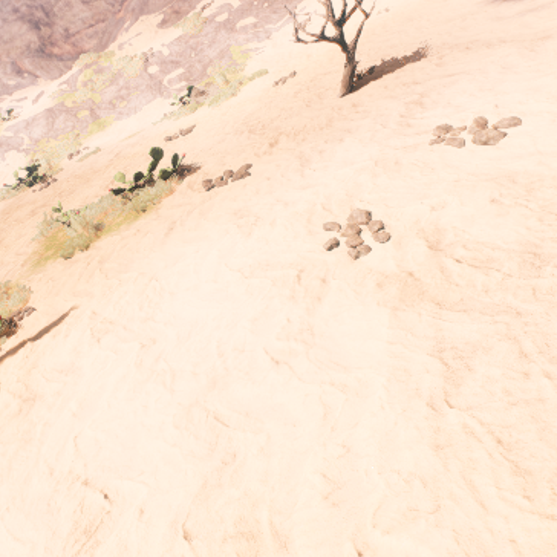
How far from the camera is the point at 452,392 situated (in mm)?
2660

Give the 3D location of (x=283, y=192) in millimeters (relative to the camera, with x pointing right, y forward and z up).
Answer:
(33, 5543, 1001)

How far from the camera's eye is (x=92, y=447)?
3.18 meters

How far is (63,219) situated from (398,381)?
6.65 metres

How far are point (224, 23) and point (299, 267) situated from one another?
15.0 meters

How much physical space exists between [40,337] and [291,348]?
286cm

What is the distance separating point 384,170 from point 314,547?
12.1 feet

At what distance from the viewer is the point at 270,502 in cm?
245

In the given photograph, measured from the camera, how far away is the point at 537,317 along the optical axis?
9.43 ft

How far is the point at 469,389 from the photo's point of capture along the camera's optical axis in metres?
2.63

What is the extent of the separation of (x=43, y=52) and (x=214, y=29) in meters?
10.7

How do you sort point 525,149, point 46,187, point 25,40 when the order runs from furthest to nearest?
point 25,40 → point 46,187 → point 525,149

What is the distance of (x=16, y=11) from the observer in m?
21.4

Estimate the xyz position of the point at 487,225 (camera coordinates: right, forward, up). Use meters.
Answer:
(1.42, 3.67, 0.40)

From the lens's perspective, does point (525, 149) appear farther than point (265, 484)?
Yes

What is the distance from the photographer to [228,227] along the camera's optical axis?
17.3 ft

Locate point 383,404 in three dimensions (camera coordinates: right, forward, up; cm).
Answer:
(50, 270, -61)

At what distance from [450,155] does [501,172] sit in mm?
646

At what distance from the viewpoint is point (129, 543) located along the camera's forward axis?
2500 millimetres

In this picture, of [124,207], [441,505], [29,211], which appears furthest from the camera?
[29,211]

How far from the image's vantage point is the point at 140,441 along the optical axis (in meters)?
3.08

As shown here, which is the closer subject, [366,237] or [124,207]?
[366,237]

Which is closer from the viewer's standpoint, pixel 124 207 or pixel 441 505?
pixel 441 505
